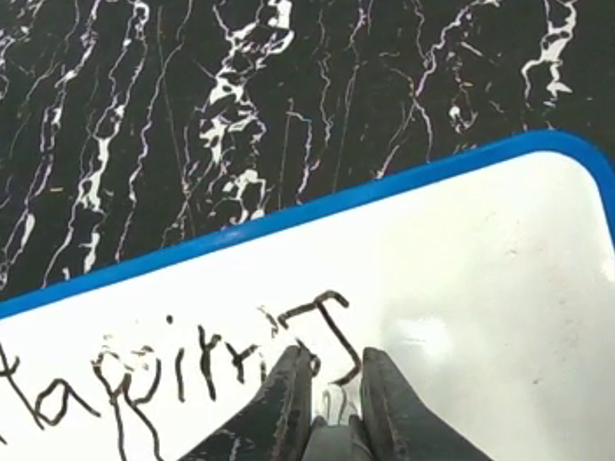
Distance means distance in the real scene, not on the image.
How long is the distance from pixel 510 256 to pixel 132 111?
388 millimetres

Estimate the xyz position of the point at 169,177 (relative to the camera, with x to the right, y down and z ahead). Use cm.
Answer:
(-9.3, -3.5, 47.2)

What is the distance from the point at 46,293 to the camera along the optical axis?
0.790 feet

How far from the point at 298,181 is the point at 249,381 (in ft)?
0.695

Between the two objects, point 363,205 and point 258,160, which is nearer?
point 363,205

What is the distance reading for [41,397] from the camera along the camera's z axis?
9.84 inches

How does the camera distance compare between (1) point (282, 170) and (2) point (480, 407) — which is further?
(1) point (282, 170)

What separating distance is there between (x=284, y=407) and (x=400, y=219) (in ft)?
0.339

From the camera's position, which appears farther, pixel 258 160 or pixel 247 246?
pixel 258 160

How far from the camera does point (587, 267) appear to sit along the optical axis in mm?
190

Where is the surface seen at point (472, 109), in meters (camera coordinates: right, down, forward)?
(0.094, -0.068, 0.390)

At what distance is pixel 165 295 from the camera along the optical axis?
0.228m

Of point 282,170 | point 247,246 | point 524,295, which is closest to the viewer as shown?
point 524,295

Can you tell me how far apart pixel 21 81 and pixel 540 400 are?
540 mm

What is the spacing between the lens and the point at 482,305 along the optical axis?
20.0cm

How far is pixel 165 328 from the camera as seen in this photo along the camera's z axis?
23.1 centimetres

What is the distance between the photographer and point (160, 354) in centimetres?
23.3

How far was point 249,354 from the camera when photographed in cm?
22.4

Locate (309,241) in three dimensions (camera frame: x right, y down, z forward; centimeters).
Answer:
(0.1, 0.3, 21.1)

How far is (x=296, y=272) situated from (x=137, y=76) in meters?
0.372

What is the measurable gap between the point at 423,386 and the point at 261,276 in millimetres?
61

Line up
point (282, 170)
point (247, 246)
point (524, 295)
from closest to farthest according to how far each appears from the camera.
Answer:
1. point (524, 295)
2. point (247, 246)
3. point (282, 170)

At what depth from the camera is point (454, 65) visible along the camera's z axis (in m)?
0.411
